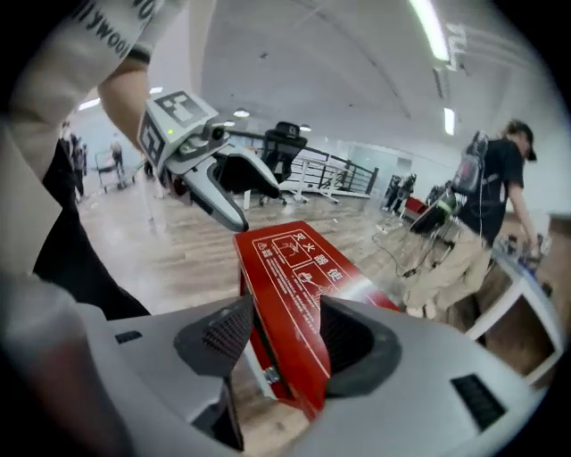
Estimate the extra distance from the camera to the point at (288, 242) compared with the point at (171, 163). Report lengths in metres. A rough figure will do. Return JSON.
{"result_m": 0.17}
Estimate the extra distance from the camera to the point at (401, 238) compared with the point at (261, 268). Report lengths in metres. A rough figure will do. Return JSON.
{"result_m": 1.73}
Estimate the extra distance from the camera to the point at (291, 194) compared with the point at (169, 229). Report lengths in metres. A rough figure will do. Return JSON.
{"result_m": 1.67}
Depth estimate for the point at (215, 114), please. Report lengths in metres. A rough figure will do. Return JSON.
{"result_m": 0.13}
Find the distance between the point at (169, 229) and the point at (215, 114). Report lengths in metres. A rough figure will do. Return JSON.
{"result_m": 1.31}
